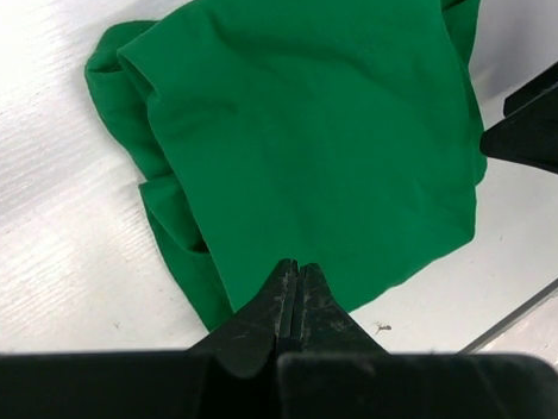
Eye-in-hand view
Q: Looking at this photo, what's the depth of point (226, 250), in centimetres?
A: 23 centimetres.
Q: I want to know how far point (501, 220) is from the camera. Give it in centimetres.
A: 34 centimetres.
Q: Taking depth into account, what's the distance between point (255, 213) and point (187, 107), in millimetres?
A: 61 millimetres.
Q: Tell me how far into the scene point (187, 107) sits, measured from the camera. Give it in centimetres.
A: 21 centimetres.
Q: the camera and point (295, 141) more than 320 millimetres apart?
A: No.
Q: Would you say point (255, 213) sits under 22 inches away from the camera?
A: Yes.
